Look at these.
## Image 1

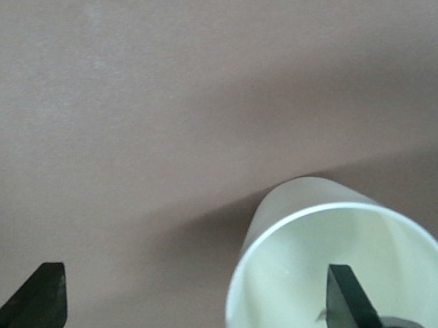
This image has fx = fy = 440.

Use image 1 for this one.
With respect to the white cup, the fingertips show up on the left side of the frame.
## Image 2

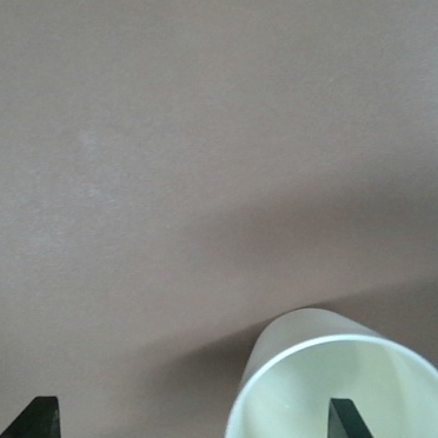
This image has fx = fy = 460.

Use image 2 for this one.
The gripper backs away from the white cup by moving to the left.
